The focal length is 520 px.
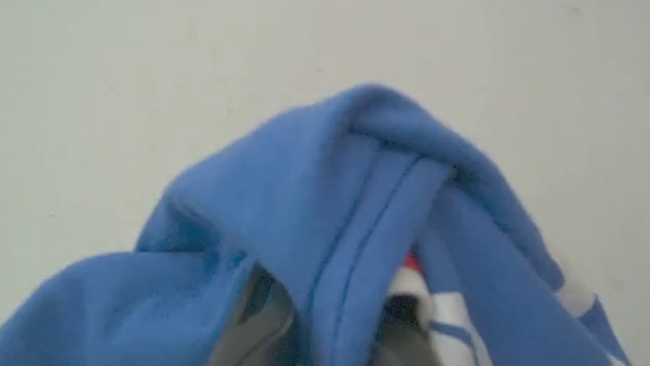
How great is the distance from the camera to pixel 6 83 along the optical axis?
0.446 metres

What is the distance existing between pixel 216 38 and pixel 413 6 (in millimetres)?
160

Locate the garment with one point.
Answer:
(341, 164)

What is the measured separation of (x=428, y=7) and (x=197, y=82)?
0.195m

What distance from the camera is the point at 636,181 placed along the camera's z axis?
0.400m

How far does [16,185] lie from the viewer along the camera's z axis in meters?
0.462

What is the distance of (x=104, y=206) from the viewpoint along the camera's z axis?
45.7cm

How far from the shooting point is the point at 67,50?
436 millimetres

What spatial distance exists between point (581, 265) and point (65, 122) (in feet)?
1.470

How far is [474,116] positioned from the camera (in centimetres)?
40.6

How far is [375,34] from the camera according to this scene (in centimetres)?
40.6

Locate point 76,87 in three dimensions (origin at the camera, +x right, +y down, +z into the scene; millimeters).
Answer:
(-209, -80, 440)

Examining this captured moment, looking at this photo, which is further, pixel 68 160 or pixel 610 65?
pixel 68 160

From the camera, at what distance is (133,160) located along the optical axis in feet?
1.464

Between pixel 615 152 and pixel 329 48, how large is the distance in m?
0.239

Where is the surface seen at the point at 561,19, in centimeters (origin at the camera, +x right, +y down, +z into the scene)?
(18.0, -12.4, 38.7)
